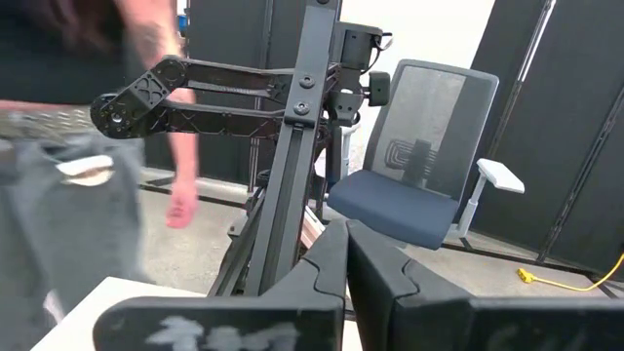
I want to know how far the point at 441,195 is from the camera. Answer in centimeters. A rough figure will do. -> Somewhere near 142 cm.
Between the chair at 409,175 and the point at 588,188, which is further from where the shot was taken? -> The point at 588,188.
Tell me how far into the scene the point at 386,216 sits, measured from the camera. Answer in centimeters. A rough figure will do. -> The depth is 116 cm.
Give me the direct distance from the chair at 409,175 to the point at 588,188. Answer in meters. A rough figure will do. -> Approximately 1.33 m.
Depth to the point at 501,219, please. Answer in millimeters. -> Looks like 2119 mm.
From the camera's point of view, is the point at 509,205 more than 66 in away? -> yes
